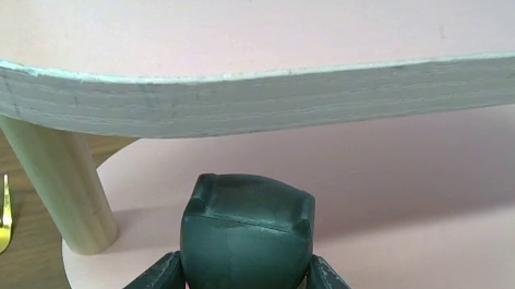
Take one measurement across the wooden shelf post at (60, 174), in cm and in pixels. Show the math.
True size ≈ 2.9 cm
Edges: (35, 188), (91, 157)
Size in the image = √((91 − 35)² + (188 − 157)²) = 64 px
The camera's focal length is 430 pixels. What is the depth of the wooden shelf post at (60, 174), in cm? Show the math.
Depth = focal length × true size ÷ size in the image = 430 × 2.9 ÷ 64 = 19.5 cm
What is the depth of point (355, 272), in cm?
24.5
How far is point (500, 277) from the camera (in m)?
0.248
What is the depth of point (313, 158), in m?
0.302
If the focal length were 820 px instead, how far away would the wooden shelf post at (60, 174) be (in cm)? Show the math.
Depth = focal length × true size ÷ size in the image = 820 × 2.9 ÷ 64 = 37.2 cm
